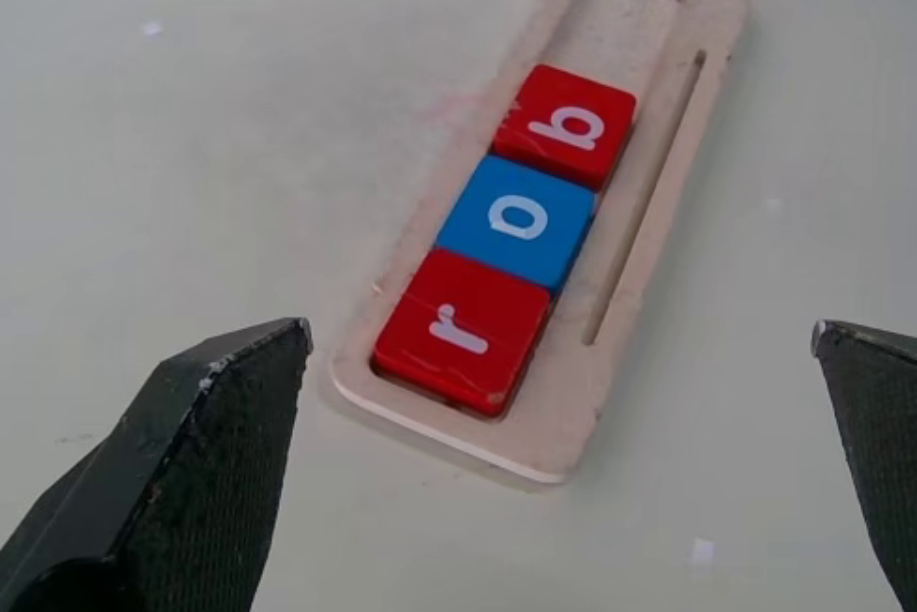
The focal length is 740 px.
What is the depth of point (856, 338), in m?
0.094
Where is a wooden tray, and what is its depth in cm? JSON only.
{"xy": [649, 32], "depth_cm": 22.5}
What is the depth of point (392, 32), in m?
0.225
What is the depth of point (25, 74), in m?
0.206
